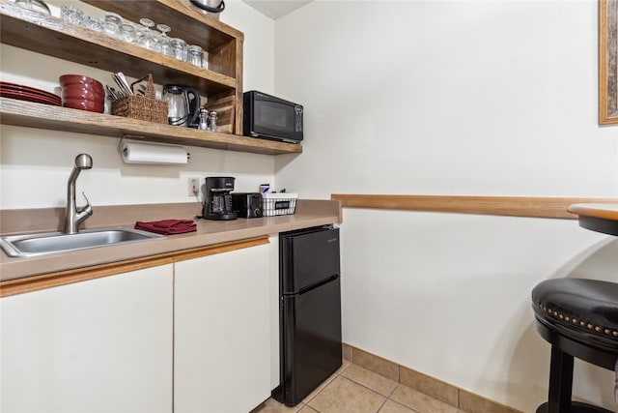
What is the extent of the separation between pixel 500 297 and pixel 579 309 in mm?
582

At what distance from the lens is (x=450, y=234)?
1517 millimetres

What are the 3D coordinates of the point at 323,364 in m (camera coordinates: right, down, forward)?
(0.09, 0.90, 1.67)

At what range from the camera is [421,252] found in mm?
1612

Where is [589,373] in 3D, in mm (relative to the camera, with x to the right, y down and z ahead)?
(1135, 676, 1181)

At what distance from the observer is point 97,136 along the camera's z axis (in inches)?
55.6

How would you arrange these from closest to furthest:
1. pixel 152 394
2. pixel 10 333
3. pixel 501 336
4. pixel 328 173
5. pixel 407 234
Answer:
pixel 10 333 → pixel 152 394 → pixel 501 336 → pixel 407 234 → pixel 328 173

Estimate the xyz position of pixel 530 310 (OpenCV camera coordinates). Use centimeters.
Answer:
(100, 47, 131)

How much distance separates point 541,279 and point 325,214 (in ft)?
3.81

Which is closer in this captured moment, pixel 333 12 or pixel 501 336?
pixel 501 336

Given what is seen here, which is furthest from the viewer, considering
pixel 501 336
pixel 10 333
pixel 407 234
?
pixel 407 234

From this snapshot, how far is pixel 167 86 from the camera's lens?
154cm

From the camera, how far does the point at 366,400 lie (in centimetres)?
153

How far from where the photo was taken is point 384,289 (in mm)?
1747

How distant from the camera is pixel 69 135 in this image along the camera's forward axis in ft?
4.36

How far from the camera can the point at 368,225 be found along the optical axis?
5.92 feet

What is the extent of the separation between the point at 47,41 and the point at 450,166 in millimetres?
1865

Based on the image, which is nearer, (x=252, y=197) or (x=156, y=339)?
(x=156, y=339)

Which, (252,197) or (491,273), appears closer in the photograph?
(491,273)

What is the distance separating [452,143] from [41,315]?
1.75 metres

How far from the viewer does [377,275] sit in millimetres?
1775

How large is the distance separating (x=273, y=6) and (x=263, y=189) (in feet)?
4.35

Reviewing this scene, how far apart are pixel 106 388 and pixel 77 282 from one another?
0.35 m
